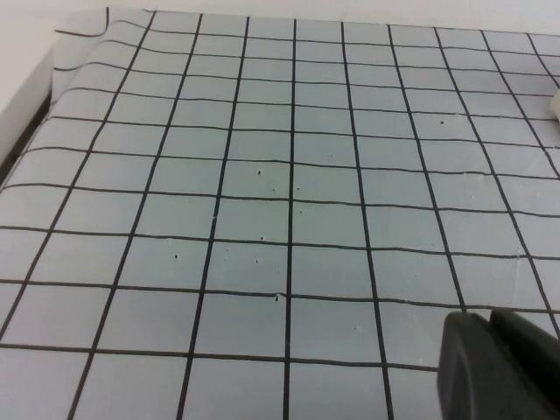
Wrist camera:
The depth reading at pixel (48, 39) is 0.53 m.
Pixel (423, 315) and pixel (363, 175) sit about 0.12 m from each other.
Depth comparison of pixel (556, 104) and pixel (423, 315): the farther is pixel (556, 104).
